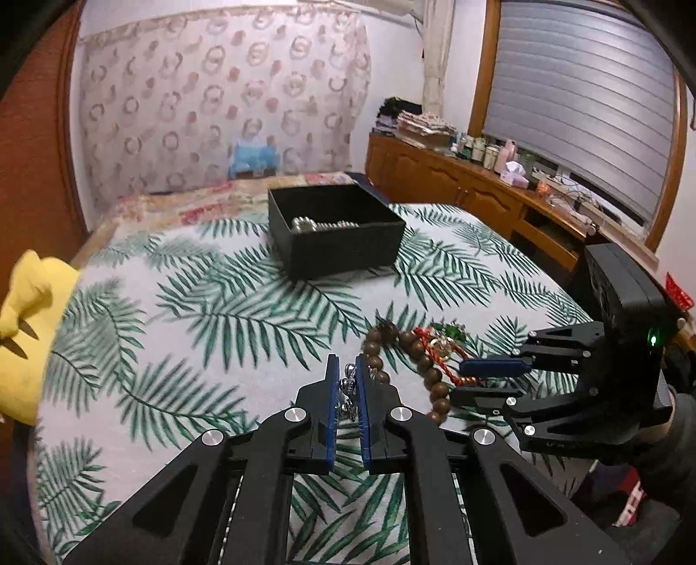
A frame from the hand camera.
[INFO] est. distance the surface at x=533, y=388 to the wooden sideboard at x=477, y=191: 137.3 centimeters
[INFO] the wooden sideboard at x=477, y=191 vs the round table at x=195, y=304 farther: the wooden sideboard
[INFO] camera-nearest of the black box at x=336, y=230 and the surface at x=392, y=394: the surface at x=392, y=394
[INFO] the black box at x=336, y=230 to the round table at x=195, y=304 dist: 15.2 centimeters
